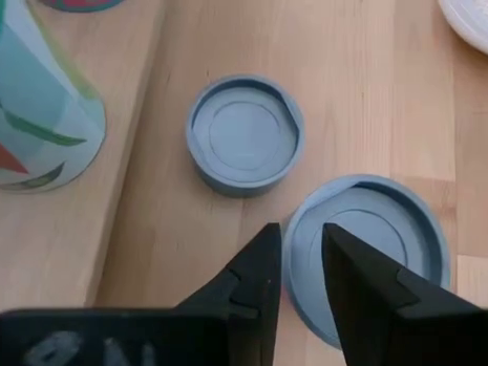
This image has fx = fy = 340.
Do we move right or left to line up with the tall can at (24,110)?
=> left
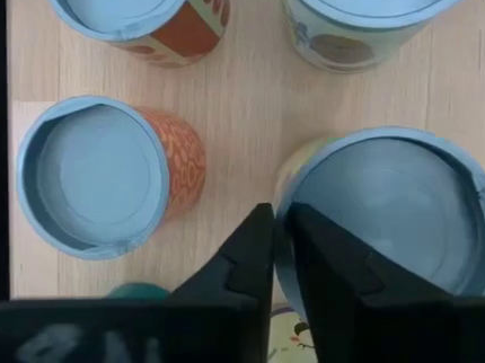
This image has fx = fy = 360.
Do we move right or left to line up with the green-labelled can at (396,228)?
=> right
